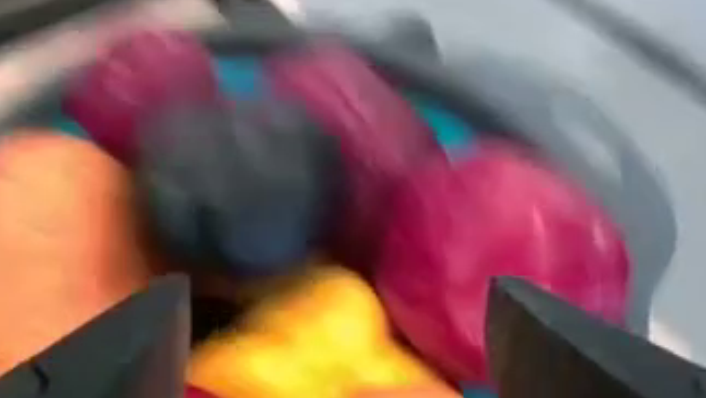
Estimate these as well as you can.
Tell me the along-axis distance from the gripper's tips to the red fruit at (492,219). I need it in inches. Number only. Answer: 2.1
The red fruit at (492,219), relative to the gripper: left side or right side? Answer: right
